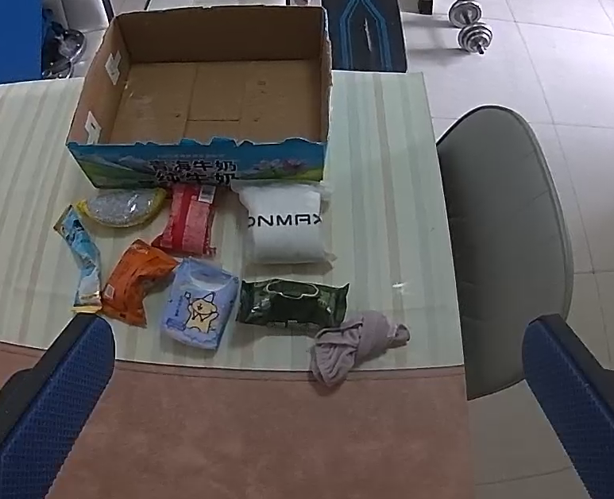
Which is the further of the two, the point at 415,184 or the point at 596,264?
the point at 596,264

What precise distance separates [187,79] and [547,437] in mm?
1217

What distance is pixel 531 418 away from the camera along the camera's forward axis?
116.8 cm

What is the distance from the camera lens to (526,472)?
110.9cm

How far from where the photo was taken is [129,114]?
0.713 m

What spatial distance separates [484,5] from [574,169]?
0.893 meters

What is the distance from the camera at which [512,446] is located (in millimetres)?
1141

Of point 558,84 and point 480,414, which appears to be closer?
point 480,414

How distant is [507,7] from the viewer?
187.9 centimetres

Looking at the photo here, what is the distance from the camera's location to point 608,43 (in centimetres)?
180.8

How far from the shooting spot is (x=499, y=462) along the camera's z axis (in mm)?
1125

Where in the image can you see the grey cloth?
(358, 343)

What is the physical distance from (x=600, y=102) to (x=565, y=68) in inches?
8.19

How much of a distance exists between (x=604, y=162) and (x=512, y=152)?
128.1 centimetres

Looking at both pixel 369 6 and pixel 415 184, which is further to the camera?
pixel 369 6

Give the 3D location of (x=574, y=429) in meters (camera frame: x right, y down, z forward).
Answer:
(0.062, 0.045, 0.099)

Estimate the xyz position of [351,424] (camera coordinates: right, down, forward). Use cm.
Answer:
(5.0, 20.5, 54.5)

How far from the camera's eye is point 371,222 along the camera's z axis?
0.650 m
